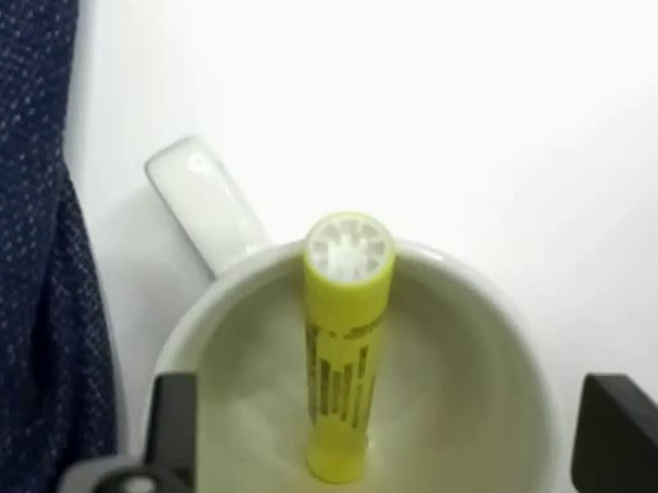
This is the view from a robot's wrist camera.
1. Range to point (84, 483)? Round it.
13 cm or so.
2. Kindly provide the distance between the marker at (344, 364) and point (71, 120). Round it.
12 cm
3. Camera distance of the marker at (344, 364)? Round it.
21 cm from the camera.
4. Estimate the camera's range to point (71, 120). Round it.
28 cm from the camera.
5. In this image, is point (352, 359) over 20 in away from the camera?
No
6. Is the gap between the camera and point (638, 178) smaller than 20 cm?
No
